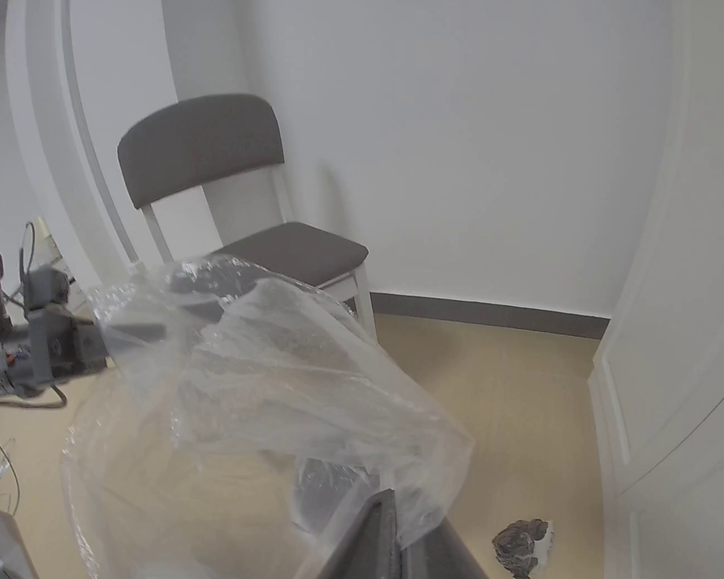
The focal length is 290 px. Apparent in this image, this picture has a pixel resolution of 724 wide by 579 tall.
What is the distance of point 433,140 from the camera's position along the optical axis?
0.73 metres

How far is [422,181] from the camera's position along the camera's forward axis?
0.80 meters

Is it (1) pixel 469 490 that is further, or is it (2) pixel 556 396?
(2) pixel 556 396

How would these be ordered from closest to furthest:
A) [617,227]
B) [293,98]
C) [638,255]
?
1. [638,255]
2. [617,227]
3. [293,98]

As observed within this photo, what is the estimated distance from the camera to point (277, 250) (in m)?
0.60

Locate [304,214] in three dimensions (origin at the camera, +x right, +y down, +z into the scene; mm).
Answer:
(-200, -263, 1007)

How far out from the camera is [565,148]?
59.7cm

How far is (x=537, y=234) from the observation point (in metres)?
0.73

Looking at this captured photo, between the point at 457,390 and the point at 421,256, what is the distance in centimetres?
43.3

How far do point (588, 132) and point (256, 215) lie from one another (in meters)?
0.98

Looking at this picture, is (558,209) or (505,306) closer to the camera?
(558,209)

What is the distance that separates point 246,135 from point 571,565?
1.18 meters

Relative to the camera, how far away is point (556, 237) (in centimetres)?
71.4

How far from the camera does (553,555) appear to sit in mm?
326

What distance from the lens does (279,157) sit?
725 mm

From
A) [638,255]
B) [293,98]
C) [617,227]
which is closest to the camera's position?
[638,255]

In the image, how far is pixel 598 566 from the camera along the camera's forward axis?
0.889 ft

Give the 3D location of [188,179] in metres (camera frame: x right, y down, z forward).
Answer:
(-0.404, -0.265, 0.618)

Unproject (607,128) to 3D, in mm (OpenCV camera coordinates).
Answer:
(578, -432, 521)

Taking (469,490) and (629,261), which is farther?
(629,261)

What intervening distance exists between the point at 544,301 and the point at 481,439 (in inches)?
19.83

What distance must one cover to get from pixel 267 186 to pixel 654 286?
109.3 centimetres

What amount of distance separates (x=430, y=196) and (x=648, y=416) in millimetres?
747
